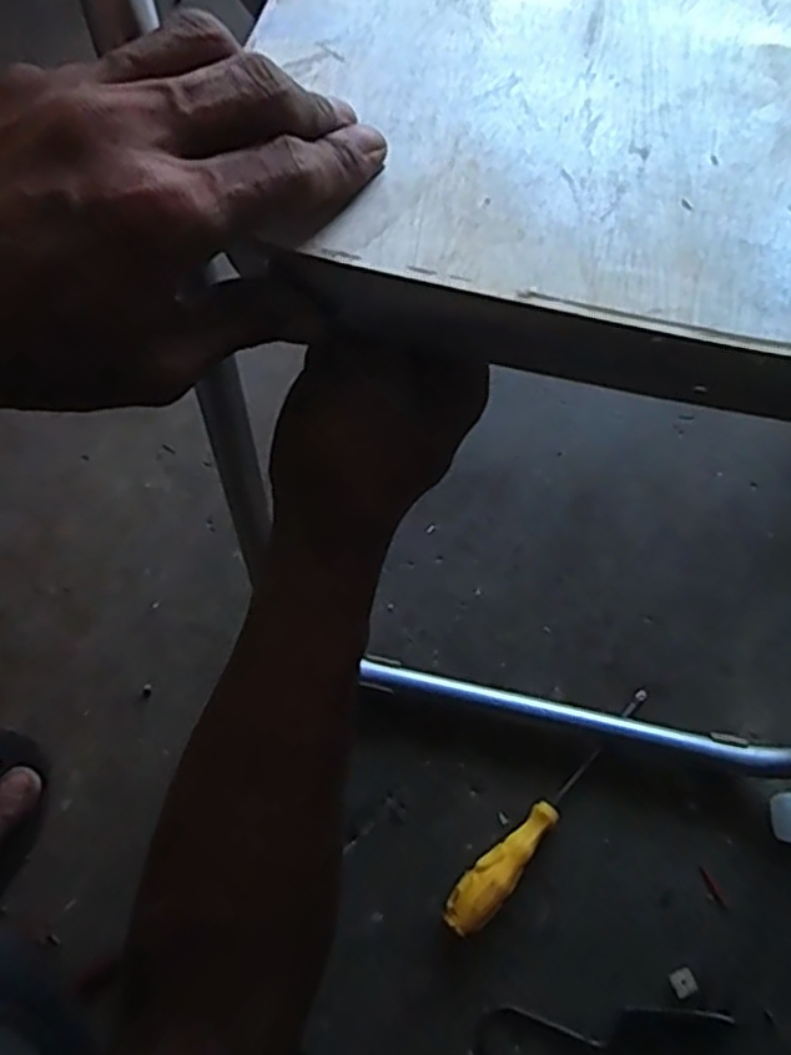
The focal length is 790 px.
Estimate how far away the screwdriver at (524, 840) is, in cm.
58.8
